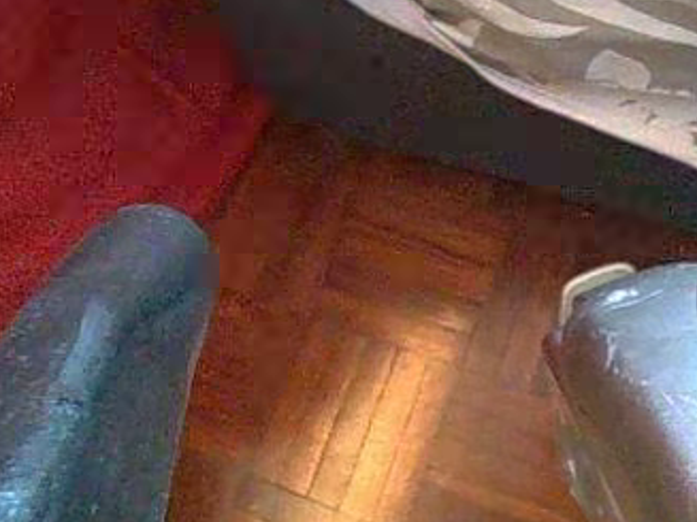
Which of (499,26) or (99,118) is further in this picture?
(99,118)

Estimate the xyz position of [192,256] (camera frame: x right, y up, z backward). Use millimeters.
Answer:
(-17, 1, -95)

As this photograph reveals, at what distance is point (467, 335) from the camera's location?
2.117ft

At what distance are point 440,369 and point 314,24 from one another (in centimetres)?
28.1

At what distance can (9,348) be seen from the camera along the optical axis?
0.069 m

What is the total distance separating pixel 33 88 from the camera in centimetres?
51.4

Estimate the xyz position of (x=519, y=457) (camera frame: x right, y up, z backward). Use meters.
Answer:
(0.121, -0.139, -0.612)

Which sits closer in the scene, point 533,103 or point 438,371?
point 533,103

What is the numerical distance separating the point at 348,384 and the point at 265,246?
0.435ft

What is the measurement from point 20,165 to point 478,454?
36.5cm

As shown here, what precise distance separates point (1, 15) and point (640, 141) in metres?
0.355

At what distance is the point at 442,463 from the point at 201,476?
0.604ft

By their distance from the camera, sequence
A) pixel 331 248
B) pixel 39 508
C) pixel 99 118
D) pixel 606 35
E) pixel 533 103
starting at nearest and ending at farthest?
pixel 39 508 → pixel 606 35 → pixel 533 103 → pixel 99 118 → pixel 331 248

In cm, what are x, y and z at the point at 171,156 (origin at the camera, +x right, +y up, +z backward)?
(-13.2, 7.8, -64.2)

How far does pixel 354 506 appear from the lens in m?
0.631

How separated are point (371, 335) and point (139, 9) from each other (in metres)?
0.289

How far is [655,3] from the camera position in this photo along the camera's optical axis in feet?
1.144

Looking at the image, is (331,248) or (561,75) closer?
(561,75)

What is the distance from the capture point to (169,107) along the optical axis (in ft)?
2.040

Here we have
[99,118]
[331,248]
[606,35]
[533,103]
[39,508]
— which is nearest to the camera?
[39,508]

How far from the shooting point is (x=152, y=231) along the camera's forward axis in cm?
9.3

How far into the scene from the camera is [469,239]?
2.175 ft

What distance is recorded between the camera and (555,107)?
438 mm
